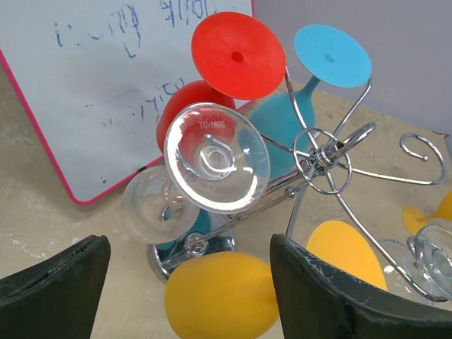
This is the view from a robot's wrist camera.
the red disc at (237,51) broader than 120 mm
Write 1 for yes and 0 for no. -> 0
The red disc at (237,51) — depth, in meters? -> 0.247
